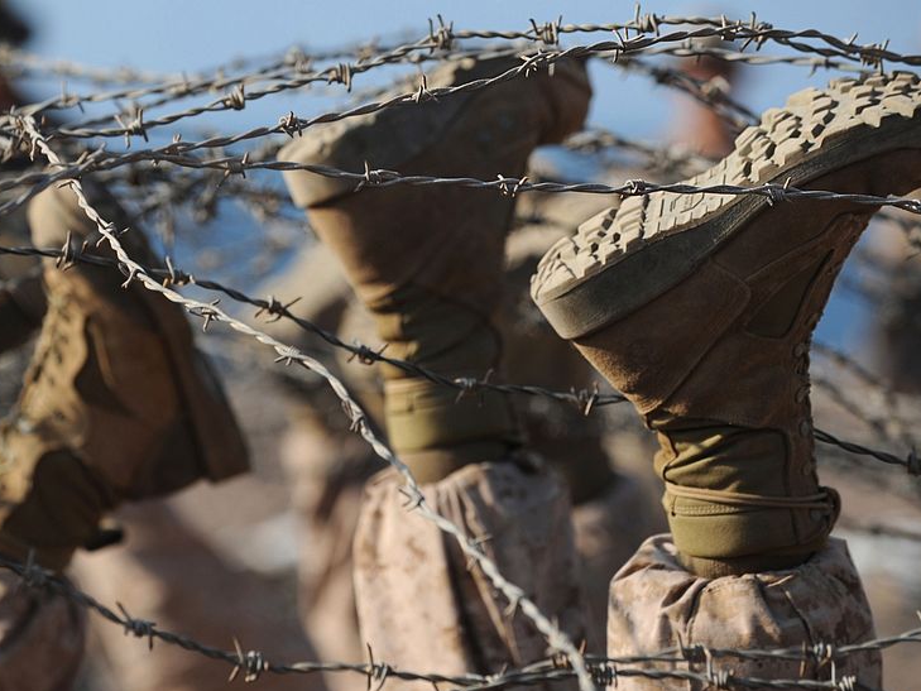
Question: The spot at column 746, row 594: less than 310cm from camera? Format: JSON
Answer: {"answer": true}

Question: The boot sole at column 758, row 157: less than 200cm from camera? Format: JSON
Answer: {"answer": true}

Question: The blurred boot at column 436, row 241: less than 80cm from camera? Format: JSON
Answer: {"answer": false}

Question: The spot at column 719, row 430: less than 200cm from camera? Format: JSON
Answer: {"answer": true}

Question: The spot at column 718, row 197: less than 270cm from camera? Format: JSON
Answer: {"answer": true}

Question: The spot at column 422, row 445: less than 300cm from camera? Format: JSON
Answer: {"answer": true}

